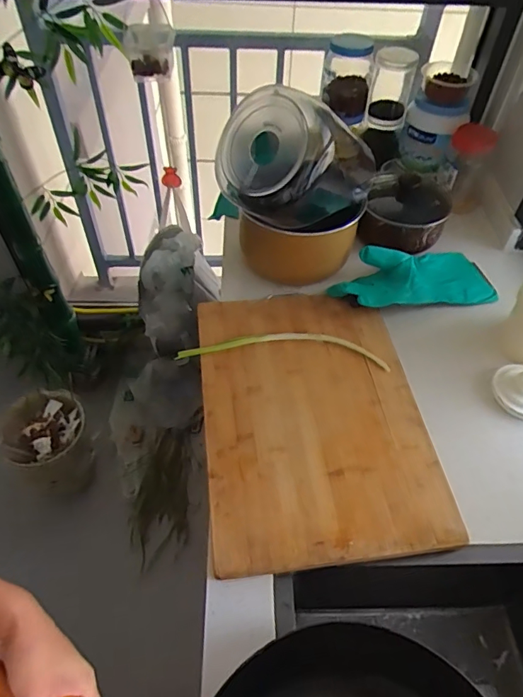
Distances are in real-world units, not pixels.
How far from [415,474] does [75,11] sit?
41.35 inches

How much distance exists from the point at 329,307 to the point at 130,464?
82.3 cm

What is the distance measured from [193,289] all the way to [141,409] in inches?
17.79

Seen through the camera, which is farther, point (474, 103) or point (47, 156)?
point (47, 156)

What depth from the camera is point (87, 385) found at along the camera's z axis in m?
1.59

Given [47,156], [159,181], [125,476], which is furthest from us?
[125,476]

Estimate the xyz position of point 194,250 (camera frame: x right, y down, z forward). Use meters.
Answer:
(-0.167, -0.243, 1.172)

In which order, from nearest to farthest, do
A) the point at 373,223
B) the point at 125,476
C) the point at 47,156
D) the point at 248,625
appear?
1. the point at 248,625
2. the point at 373,223
3. the point at 47,156
4. the point at 125,476

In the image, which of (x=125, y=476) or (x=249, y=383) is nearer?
(x=249, y=383)

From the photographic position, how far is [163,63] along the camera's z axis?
0.96 meters

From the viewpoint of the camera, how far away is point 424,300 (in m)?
0.83

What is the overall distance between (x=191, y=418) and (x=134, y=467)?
0.24 metres

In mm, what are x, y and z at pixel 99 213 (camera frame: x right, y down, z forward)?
(-442, -368, 1292)

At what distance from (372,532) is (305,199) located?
1.582 feet

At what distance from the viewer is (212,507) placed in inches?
23.43

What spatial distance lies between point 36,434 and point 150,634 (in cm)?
58.0

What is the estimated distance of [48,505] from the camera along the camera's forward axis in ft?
4.61

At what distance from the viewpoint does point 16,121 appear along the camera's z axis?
104.6 cm

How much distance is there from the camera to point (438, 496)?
23.96 inches

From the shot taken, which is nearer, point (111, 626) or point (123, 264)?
point (111, 626)

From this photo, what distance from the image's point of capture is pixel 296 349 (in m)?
0.75

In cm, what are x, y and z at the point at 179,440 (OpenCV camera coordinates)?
(-25.7, 28.9, 148.6)

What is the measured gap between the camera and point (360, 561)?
56.3 cm
